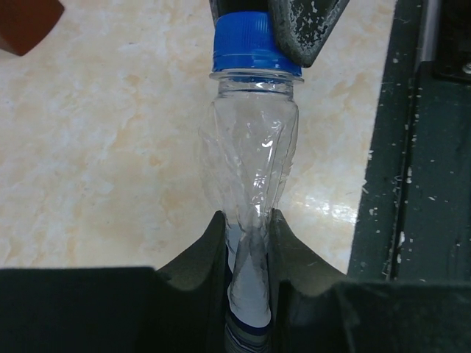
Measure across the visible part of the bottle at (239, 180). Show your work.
True size ≈ 3.0 cm
Endpoints: (205, 176), (284, 187)
Size in pixels = √((284 − 205)² + (187 − 176)²) = 80 px
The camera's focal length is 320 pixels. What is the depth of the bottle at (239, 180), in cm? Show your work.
Depth = focal length × true size / size in pixels = 320 × 3.0 / 80 = 12.0 cm
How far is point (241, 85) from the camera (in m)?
0.105
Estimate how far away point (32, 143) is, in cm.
34.5
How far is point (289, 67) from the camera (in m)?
0.102
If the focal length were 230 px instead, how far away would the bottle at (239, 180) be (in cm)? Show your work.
Depth = focal length × true size / size in pixels = 230 × 3.0 / 80 = 8.6 cm
